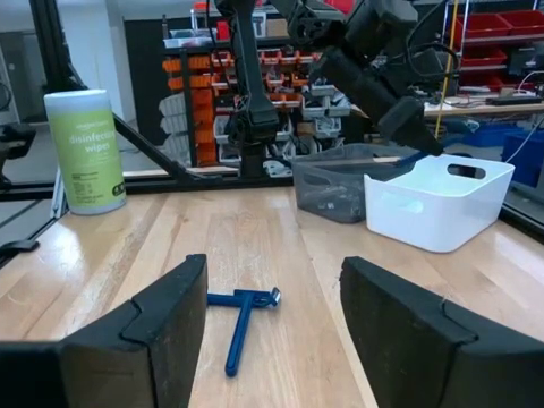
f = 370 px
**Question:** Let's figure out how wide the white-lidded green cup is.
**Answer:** ~9.7 centimeters

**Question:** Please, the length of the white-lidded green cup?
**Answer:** ~20.9 centimeters

